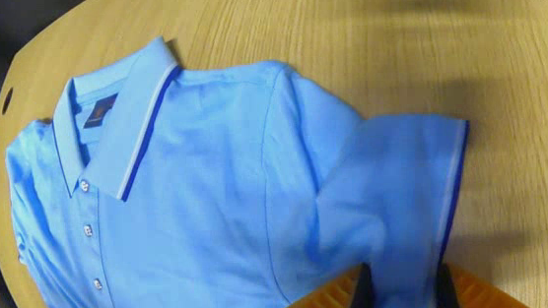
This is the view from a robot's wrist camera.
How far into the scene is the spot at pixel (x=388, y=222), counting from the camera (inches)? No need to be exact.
The depth is 5 inches.
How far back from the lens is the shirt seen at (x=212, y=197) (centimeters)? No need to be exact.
The depth is 17 centimeters.
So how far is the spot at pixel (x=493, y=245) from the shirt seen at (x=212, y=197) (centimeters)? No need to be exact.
Best guess: 14 centimeters.
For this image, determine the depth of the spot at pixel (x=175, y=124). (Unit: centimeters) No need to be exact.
Depth: 19 centimeters.
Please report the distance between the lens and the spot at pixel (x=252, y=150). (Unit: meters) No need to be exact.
Around 0.17 meters.
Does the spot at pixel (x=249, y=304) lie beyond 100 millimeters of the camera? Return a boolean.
True
